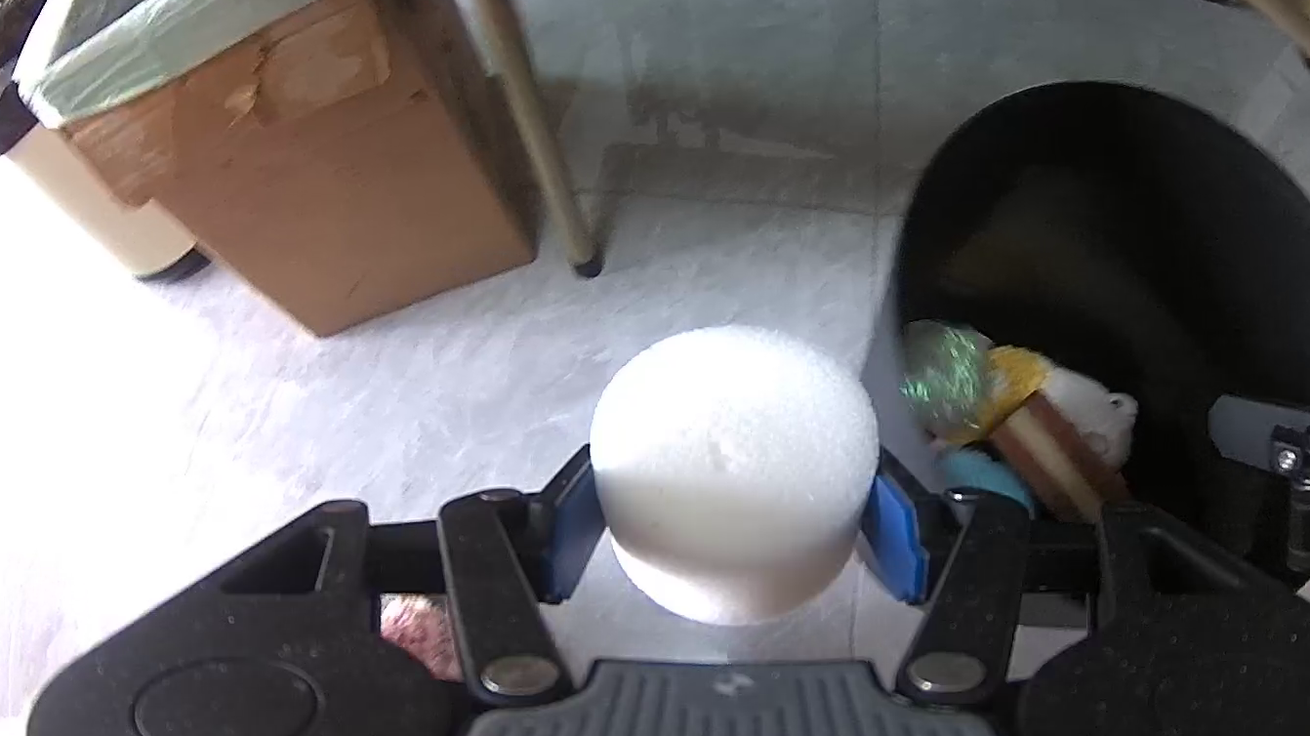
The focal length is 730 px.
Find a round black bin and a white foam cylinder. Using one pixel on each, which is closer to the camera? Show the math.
Round black bin: at (1092, 224), depth: about 35.5 cm
White foam cylinder: at (734, 444), depth: about 13.0 cm
Compare the depths: 13.0 < 35.5
Answer: white foam cylinder
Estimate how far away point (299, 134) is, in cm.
34.6
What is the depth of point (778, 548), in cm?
12.3
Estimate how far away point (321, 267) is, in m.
0.459
